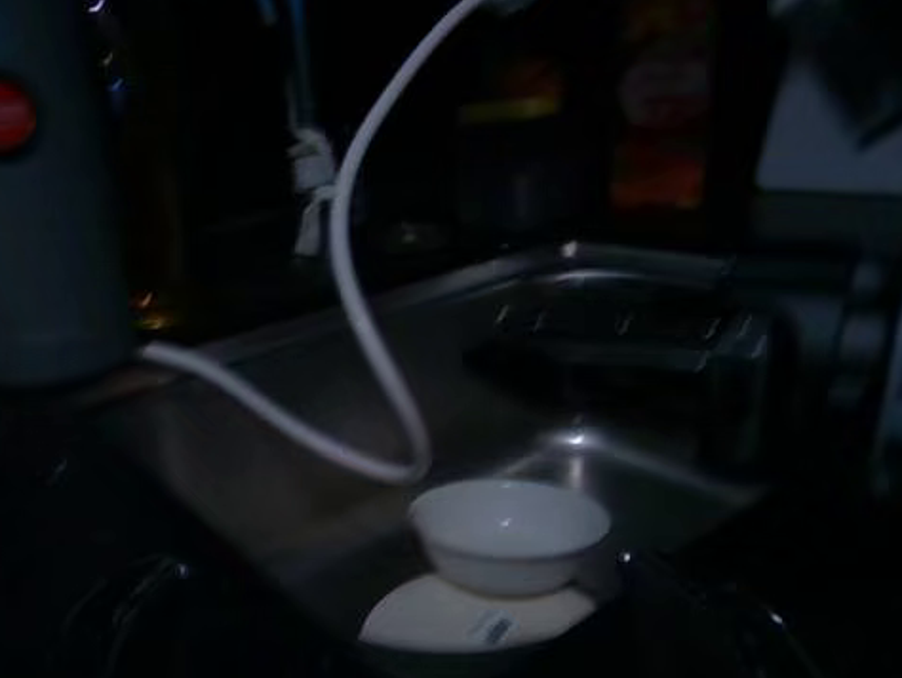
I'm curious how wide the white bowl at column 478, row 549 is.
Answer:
13.4 centimeters
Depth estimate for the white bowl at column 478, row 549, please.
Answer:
55.0 centimeters
